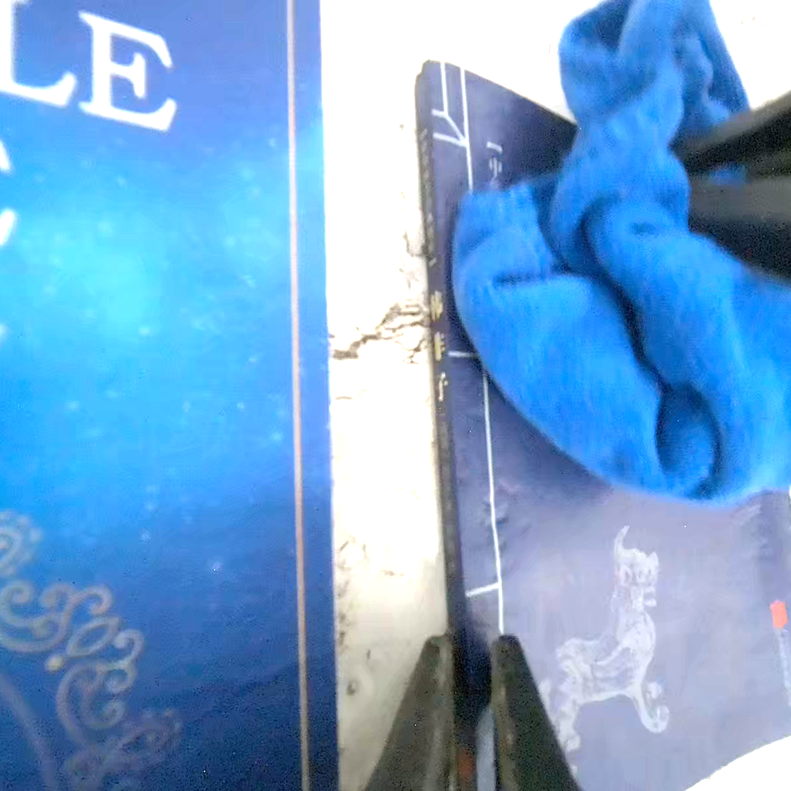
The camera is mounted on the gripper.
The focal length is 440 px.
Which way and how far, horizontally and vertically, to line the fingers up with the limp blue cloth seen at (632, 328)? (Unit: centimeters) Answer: right 4.0, then up 5.6
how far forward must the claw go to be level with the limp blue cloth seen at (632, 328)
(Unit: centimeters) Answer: 3.6
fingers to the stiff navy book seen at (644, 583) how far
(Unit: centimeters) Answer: 6.3
